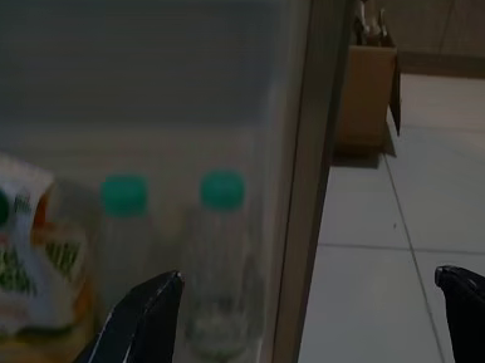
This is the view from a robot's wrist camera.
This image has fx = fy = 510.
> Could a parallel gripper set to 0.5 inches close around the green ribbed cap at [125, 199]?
No
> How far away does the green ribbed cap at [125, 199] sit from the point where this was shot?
12.4 inches
